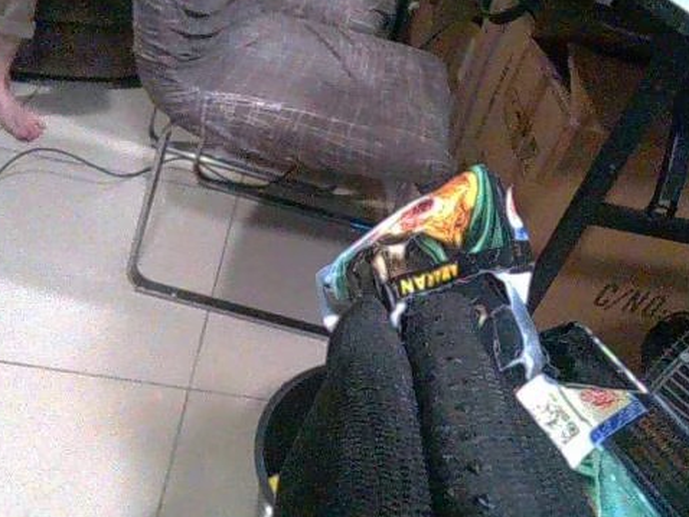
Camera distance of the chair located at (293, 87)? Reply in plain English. Approximately 88.7 centimeters.
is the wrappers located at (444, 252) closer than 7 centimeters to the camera No
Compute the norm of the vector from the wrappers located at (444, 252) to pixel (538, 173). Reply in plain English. I get 80.8 centimeters.
